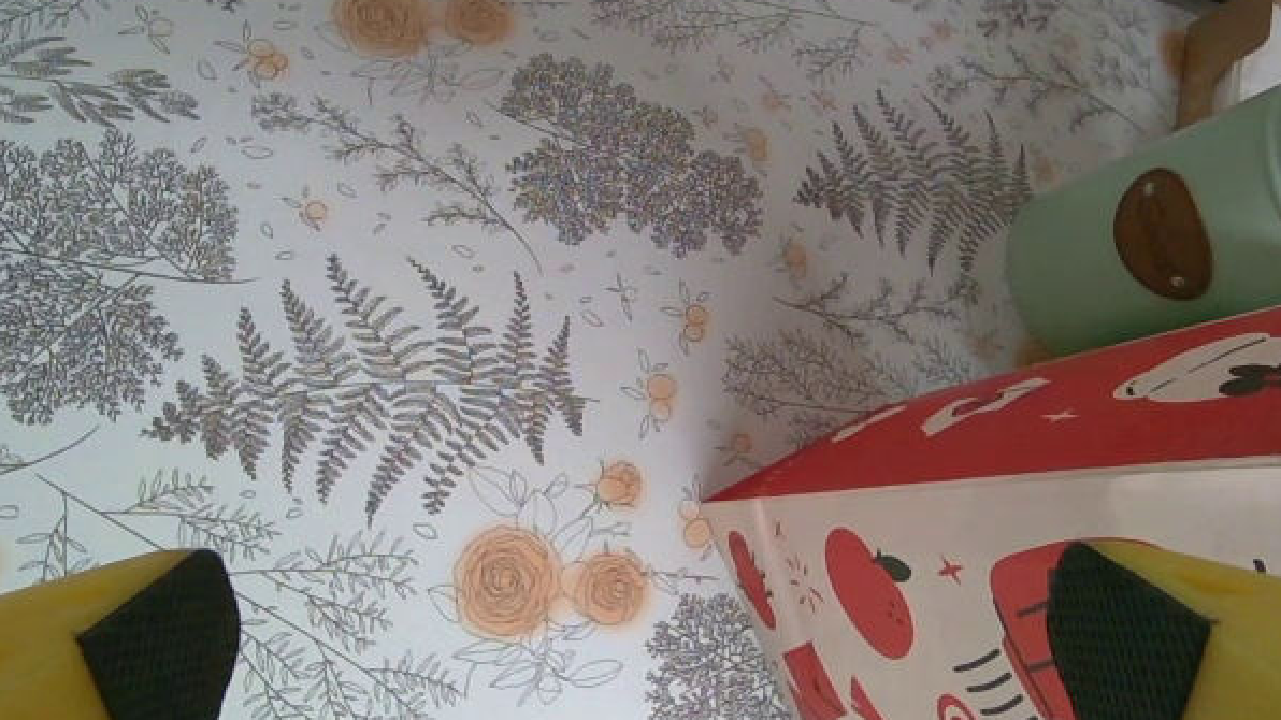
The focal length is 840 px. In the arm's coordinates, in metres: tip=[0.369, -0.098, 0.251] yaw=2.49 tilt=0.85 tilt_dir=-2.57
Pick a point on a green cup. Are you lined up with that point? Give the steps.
Green cup: pixel (1183, 235)
Going straight down, the gripper lands at: (406, 573)
Offset right in the image ~ 0.299 m
Offset up in the image ~ 0.129 m
Image right, in the arm's axes = (cos(yaw), sin(yaw)) = (cos(2.49), sin(2.49)) = (-0.795, 0.606)
Image up, in the arm's axes = (-sin(yaw), cos(yaw)) = (-0.606, -0.795)
Move = offset right * image right + offset up * image up = 0.299 * (-0.795, 0.606) + 0.129 * (-0.606, -0.795) = (-0.316, 0.079) m
New position = tip + move = (0.369, -0.098) + (-0.316, 0.079) = (0.053, -0.019) m
Length of the move = sqrt((-0.316)**2 + 0.079**2) = 0.326 m
Lined up (within 0.02 m)? 0.326 >= 0.02, so no
